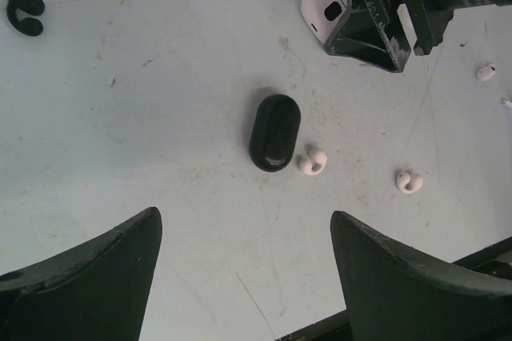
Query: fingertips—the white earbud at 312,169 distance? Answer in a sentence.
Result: From the fingertips, the distance to the white earbud at 312,169 comes to 16.6 cm.
